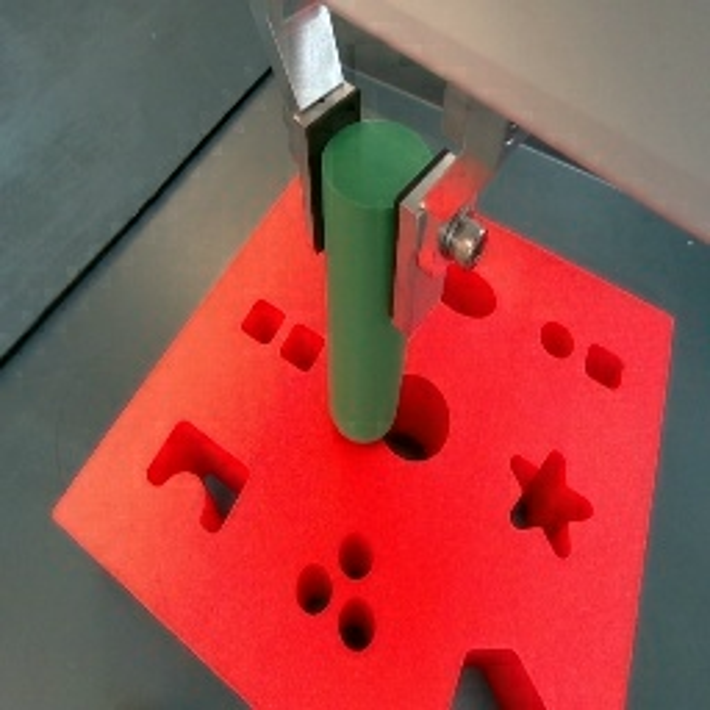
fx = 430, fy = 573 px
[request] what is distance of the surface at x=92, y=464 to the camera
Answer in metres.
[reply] The camera is 0.193 m from the surface at x=92, y=464.
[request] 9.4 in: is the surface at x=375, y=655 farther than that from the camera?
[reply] No
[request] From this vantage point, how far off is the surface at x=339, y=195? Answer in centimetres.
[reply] The camera is 11.6 cm from the surface at x=339, y=195.
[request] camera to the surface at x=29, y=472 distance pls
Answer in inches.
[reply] Depth: 9.5 in.
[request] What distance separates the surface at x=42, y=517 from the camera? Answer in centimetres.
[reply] 23.2 cm from the camera.
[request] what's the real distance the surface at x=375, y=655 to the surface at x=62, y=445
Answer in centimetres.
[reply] Around 20.1 cm.
